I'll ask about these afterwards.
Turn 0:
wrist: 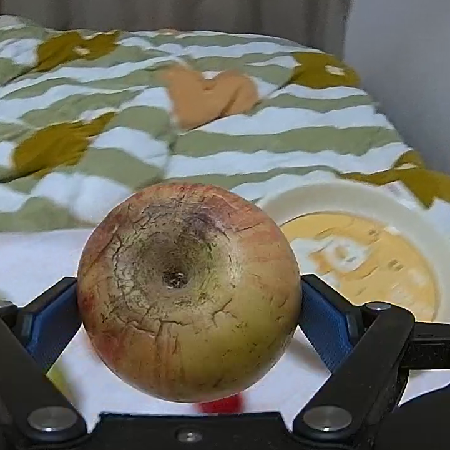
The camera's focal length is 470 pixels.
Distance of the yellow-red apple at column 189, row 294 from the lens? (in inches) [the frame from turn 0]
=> roughly 4.7 inches
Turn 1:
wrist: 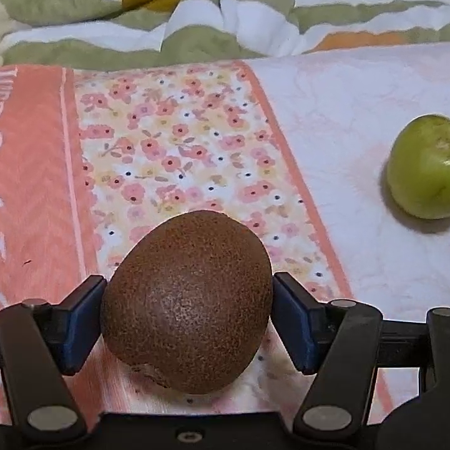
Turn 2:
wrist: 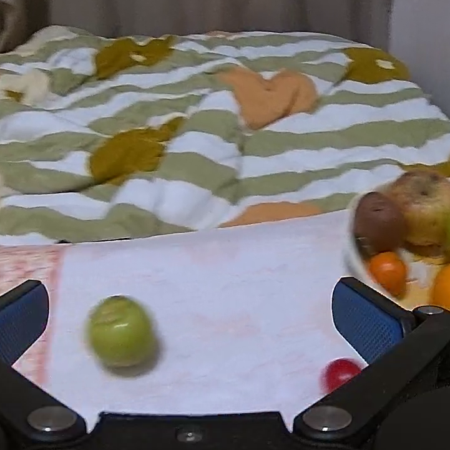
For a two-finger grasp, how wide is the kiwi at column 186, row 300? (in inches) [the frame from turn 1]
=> roughly 1.9 inches
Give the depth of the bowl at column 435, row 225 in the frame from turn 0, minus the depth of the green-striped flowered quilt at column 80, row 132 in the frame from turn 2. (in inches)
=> -20.3 inches
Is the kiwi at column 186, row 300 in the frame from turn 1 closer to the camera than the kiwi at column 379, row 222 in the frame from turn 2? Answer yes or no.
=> yes
